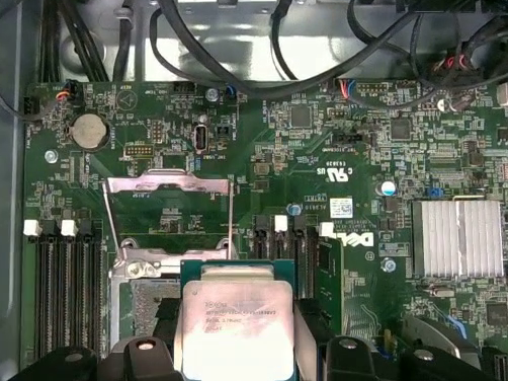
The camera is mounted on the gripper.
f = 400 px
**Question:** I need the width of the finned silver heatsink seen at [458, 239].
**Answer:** ~4.7 centimetres

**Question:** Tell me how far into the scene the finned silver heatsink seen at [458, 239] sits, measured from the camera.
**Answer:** ~21.7 centimetres

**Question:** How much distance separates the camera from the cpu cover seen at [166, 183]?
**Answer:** ~22.7 centimetres

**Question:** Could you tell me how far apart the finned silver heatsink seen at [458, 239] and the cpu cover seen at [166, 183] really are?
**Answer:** ~16.4 centimetres

